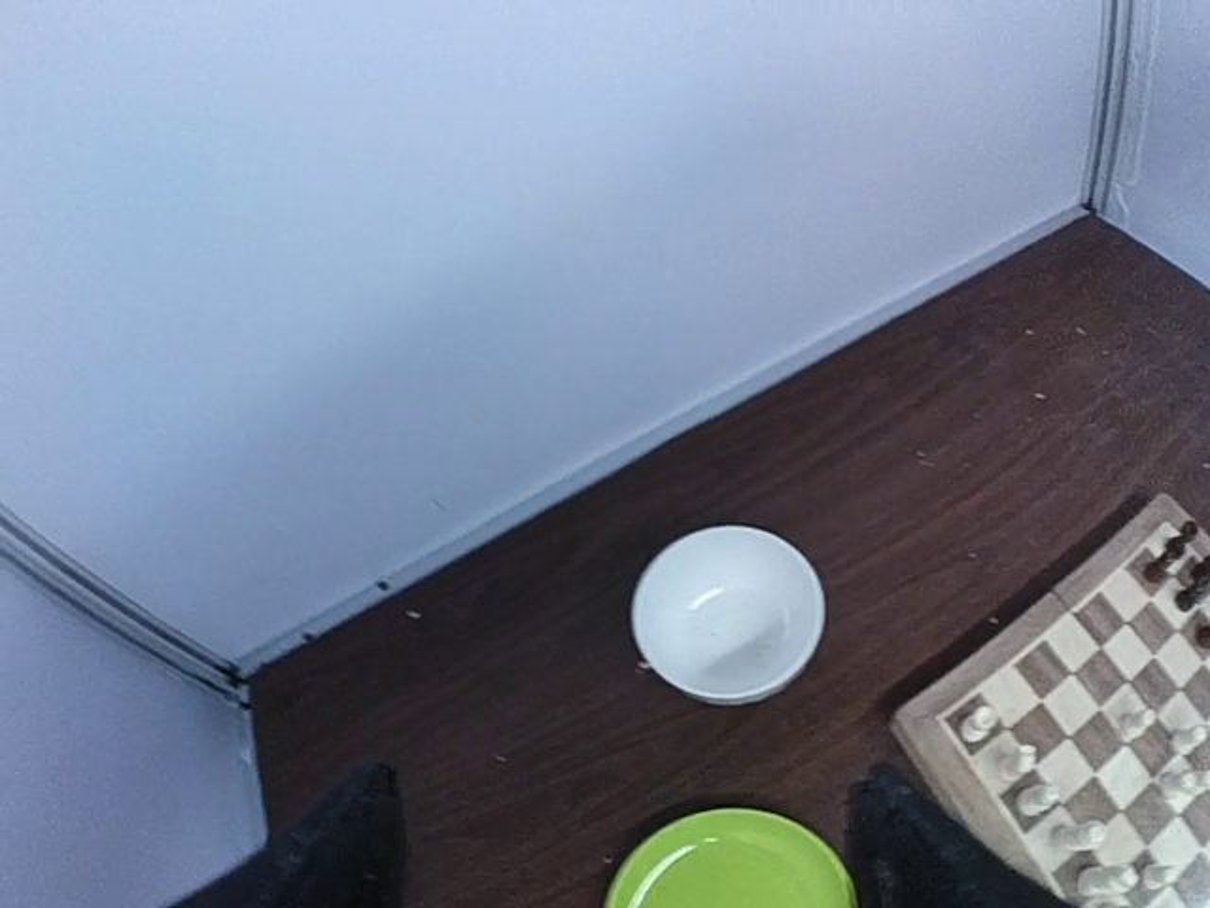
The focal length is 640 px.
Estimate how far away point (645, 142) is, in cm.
40.3
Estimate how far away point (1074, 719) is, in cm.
30.7
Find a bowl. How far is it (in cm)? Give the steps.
Pixel: (728, 613)
Endpoints: (663, 679), (795, 547)
Span in the image = sqrt((795 - 663)^2 + (679 - 547)^2) = 187 px
Physical span ≈ 11.9 cm
Depth = focal length * physical span / span in the image = 640 * 11.9 / 187 = 40.7 cm
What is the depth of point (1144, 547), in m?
0.352
